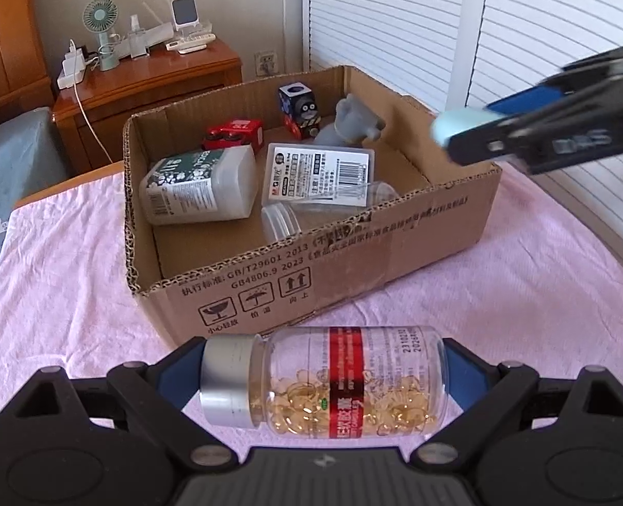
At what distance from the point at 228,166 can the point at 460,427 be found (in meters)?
0.239

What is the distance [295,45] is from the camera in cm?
121.7

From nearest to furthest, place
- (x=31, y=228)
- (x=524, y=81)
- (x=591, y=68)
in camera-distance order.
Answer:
(x=591, y=68), (x=31, y=228), (x=524, y=81)

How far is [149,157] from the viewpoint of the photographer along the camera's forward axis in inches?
14.53

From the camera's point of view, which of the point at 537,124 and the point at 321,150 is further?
the point at 321,150

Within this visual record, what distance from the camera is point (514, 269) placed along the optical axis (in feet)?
0.922

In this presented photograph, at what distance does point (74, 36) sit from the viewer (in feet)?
2.761

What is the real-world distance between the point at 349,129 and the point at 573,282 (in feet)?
0.756

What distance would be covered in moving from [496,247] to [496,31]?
1.418 ft

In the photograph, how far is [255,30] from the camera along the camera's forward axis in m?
1.139

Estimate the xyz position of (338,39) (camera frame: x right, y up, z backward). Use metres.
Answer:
(0.075, 0.633, -1.017)

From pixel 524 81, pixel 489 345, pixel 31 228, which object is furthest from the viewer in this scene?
pixel 524 81

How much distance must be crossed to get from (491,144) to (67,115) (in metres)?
0.868

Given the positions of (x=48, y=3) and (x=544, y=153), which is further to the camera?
(x=48, y=3)

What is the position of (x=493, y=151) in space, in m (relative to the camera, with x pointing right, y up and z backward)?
(0.081, 0.045, -0.153)

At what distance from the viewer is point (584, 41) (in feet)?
1.195

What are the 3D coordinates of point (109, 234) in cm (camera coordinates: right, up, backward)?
(-18.6, 1.6, -31.8)

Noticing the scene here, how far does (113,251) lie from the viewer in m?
0.305

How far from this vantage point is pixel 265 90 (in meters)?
0.381

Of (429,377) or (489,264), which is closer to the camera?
(429,377)

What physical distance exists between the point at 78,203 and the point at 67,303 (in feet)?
0.436

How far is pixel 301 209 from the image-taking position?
0.293 m

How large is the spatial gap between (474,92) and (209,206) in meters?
0.558
